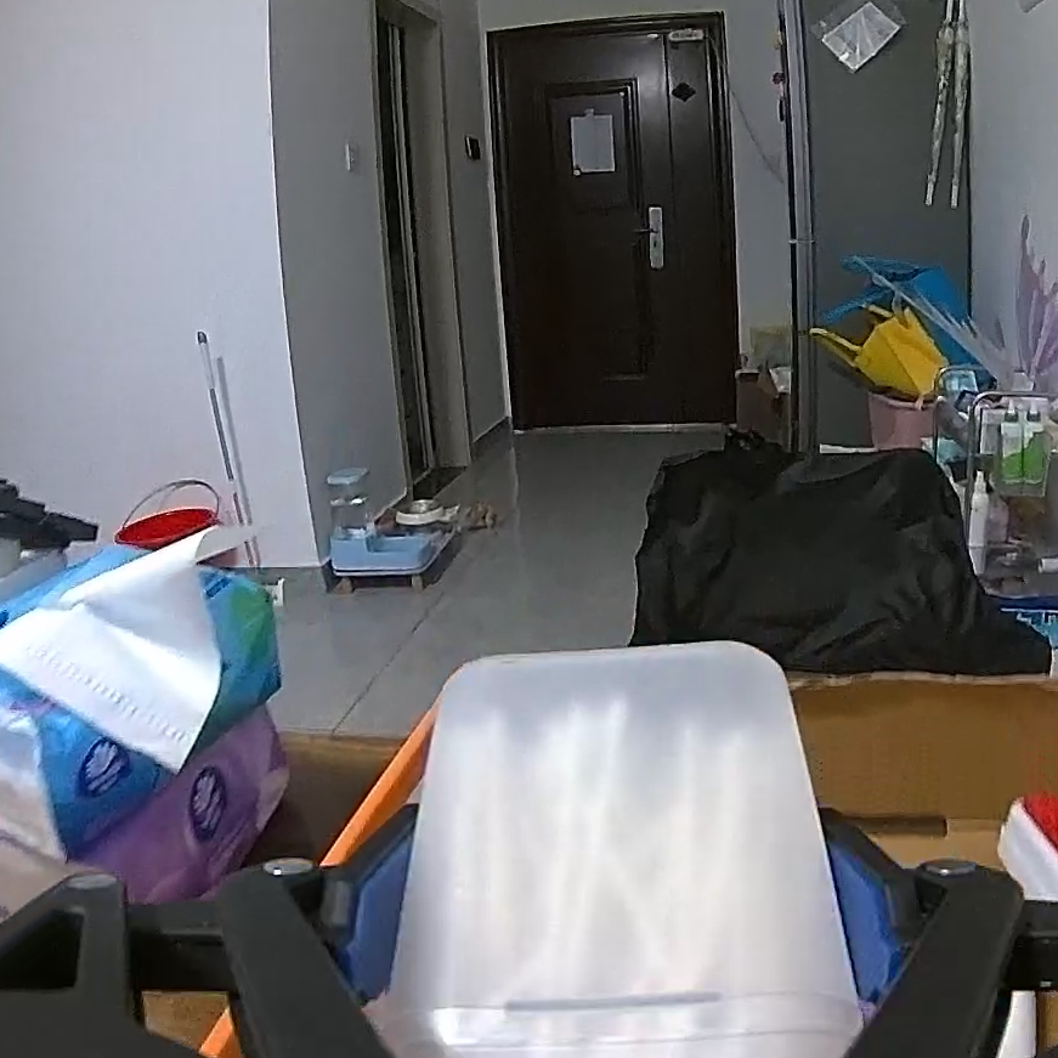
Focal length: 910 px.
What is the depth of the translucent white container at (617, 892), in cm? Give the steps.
True size ≈ 5.9 cm
Edges: (410, 867), (830, 875)
Size in the image = √((830 - 410)² + (875 - 867)²) = 420 px
Depth = focal length · true size / size in the image = 910 · 5.9 / 420 = 12.8 cm
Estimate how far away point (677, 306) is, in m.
4.310
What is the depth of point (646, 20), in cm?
374.9
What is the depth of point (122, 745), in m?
0.261
